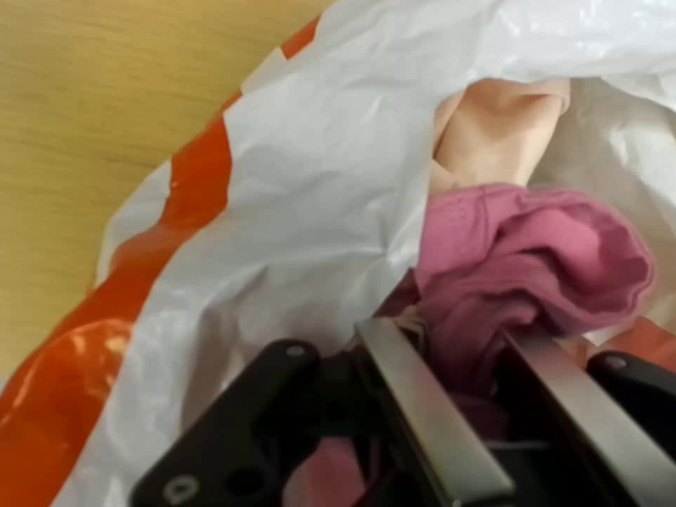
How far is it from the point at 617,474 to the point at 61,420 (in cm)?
11.9

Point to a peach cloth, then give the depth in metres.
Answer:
(496, 134), 0.167 metres

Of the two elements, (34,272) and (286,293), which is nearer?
(286,293)

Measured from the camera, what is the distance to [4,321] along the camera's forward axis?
257 millimetres

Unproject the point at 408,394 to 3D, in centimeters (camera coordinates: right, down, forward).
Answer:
(1.4, 2.7, 9.9)

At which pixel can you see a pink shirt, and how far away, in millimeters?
(574, 253), 133 millimeters

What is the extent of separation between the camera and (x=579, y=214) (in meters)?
0.13

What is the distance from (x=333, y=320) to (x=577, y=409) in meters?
0.06

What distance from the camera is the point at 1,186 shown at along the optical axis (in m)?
0.24

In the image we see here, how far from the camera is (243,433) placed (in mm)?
93

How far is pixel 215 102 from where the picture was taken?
247mm

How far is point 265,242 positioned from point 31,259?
0.571 feet

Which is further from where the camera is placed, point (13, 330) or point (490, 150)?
point (13, 330)

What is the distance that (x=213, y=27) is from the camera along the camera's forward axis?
0.24m

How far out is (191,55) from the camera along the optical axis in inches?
9.48

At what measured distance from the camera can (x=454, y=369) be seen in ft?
0.43

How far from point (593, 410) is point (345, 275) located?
0.212 ft

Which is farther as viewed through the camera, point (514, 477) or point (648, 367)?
point (648, 367)

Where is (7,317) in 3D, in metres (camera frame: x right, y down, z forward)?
(-0.161, 0.031, 0.257)
